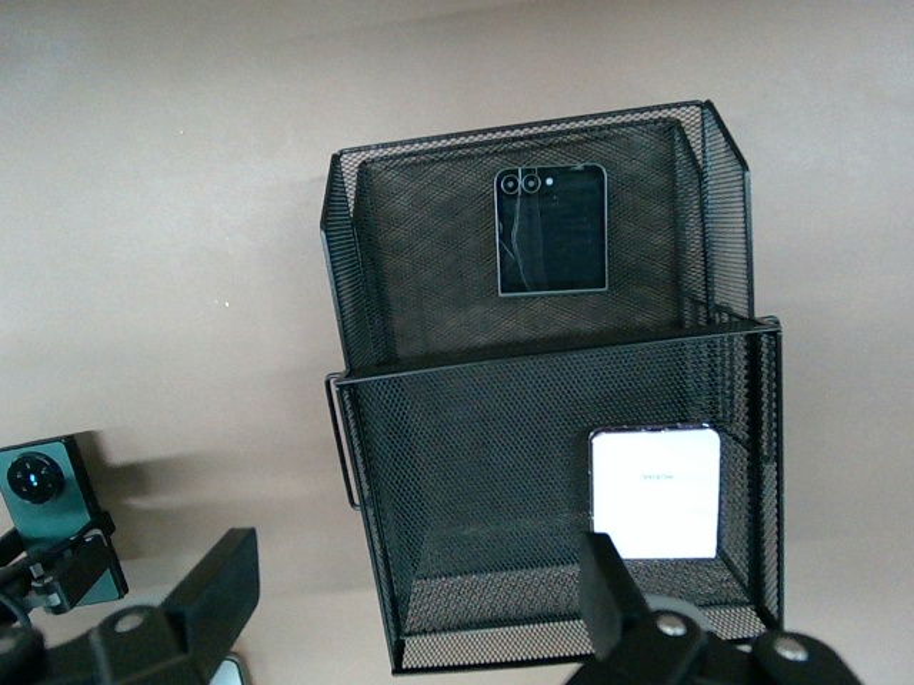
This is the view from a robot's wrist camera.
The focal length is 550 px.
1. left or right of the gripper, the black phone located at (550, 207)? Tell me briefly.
I'd say right.
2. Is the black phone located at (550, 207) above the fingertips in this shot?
Yes.
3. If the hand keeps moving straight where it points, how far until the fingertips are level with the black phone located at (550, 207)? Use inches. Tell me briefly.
The black phone located at (550, 207) is 8.1 inches ahead.
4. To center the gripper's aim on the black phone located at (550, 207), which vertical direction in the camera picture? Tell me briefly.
Head up to aim at the black phone located at (550, 207).
